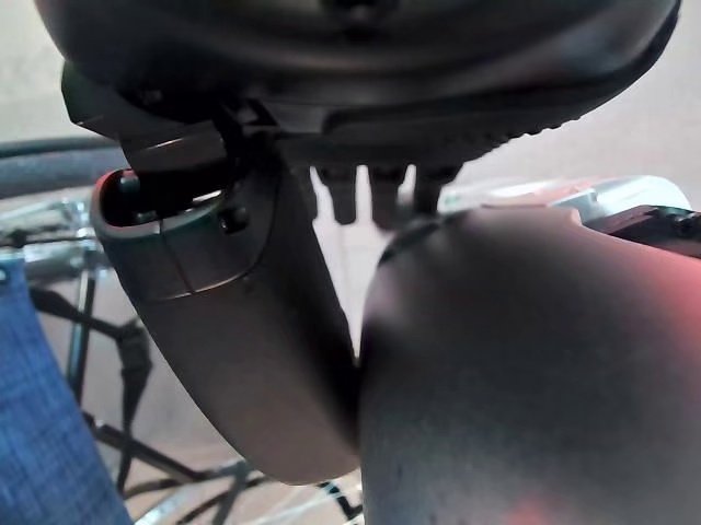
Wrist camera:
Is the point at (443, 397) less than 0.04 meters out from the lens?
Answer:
nope
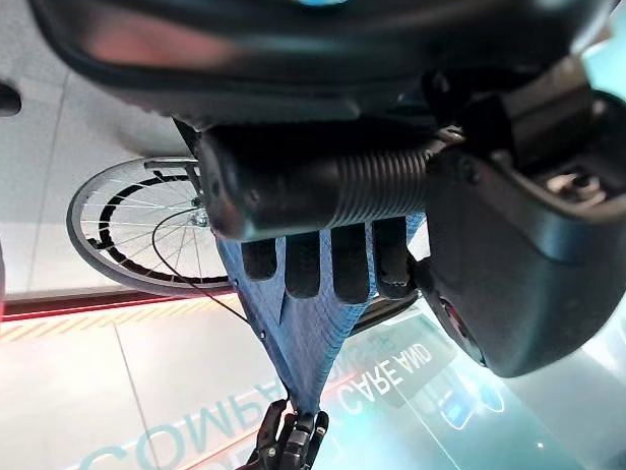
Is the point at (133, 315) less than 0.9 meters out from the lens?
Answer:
nope
